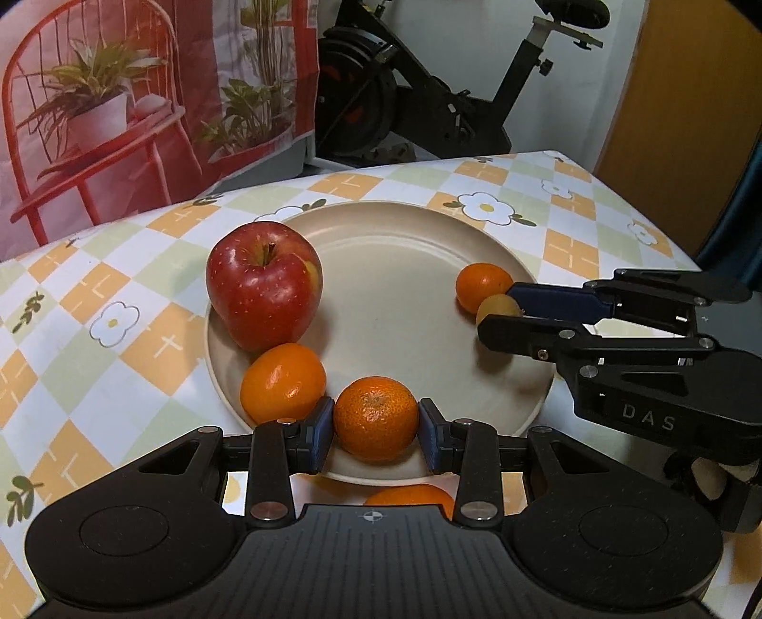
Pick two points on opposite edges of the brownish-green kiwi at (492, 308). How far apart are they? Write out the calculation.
Actual span ~ 2.2 cm
Edges: (476, 312), (516, 303)
Apparent span = sqrt((516 - 476)**2 + (312 - 303)**2) = 41 px
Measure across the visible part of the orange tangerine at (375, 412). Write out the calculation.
Actual span ~ 3.9 cm
Edges: (375, 375), (375, 464)
Apparent span = 464 - 375 = 89 px
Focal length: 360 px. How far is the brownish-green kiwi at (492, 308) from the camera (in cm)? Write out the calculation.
Distance = focal length * actual span / apparent span = 360 * 2.2 / 41 = 19.3 cm
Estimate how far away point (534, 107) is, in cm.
101.9
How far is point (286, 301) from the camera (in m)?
0.159
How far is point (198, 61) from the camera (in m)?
0.585
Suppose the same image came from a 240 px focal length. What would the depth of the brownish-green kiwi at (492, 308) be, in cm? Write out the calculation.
Distance = focal length * actual span / apparent span = 240 * 2.2 / 41 = 12.9 cm
